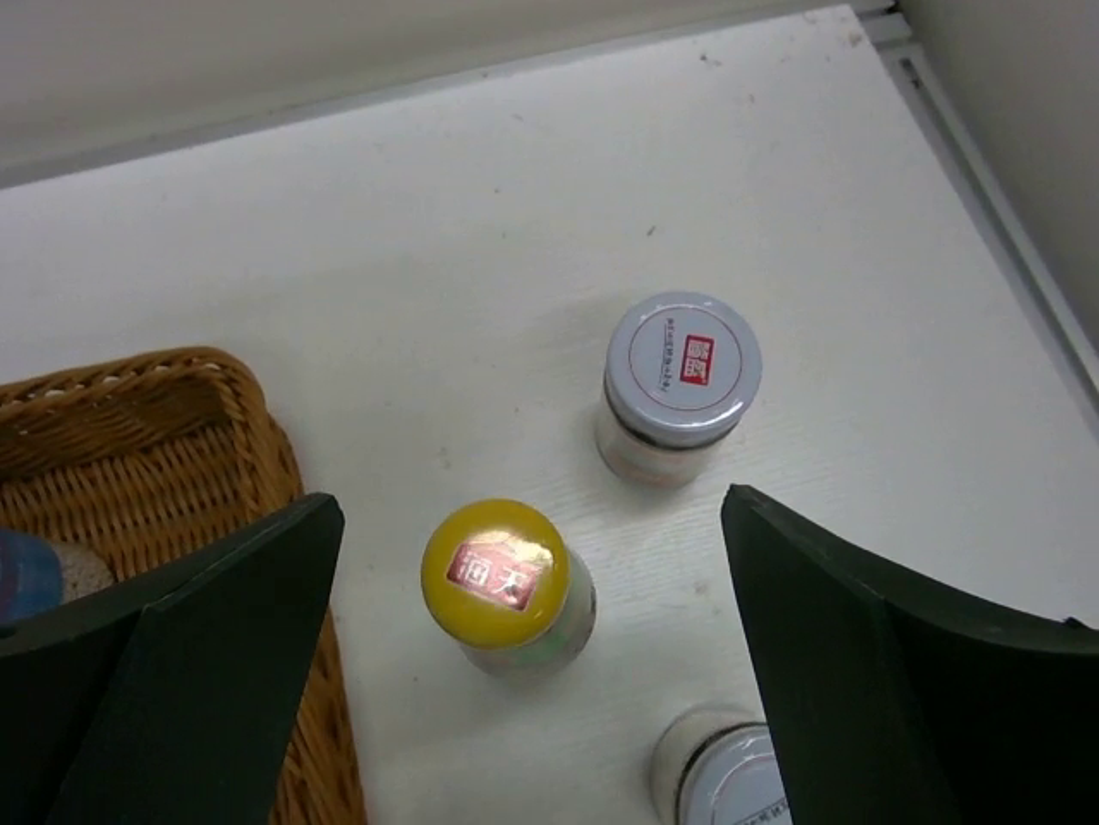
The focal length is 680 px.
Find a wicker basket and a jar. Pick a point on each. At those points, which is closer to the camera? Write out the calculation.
Wicker basket: pixel (134, 459), depth: about 34.6 cm
Jar: pixel (684, 365), depth: about 26.7 cm
Comparison: 26.7 < 34.6
Closer: jar
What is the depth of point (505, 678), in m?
0.318
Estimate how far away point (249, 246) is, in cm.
39.9
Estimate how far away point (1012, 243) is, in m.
0.408
